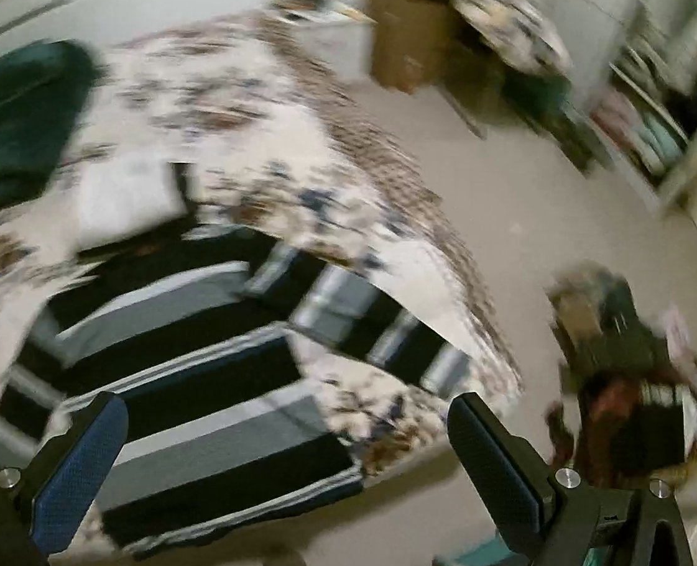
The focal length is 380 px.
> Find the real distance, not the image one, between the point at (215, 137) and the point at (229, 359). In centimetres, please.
61.4
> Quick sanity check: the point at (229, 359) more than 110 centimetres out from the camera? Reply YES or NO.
NO
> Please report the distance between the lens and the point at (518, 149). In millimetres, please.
1851
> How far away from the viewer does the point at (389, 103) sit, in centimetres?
190.6
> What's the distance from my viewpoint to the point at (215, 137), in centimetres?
92.0
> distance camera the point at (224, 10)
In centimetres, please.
144.9
